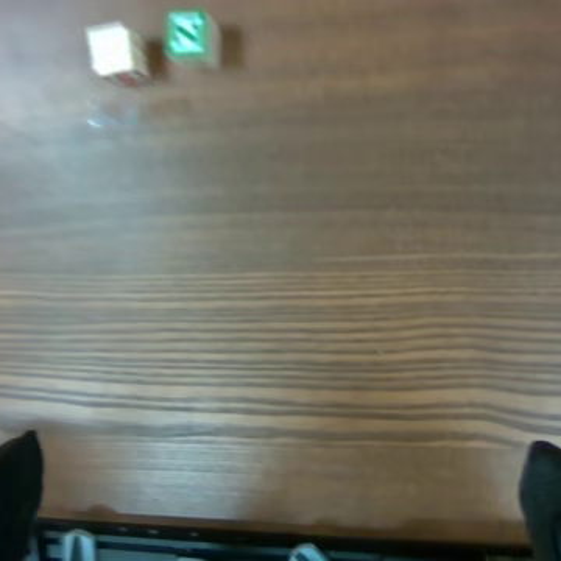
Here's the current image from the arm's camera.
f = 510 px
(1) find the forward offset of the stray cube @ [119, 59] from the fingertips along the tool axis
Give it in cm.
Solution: 32.4 centimetres
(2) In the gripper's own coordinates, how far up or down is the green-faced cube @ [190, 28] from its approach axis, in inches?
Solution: up 3.3 inches
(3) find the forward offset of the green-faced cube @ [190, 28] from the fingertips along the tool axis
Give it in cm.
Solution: 32.0 centimetres
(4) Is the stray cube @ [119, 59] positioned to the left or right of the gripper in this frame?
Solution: left
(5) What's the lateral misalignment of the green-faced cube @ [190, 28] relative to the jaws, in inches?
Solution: left 2.6 inches
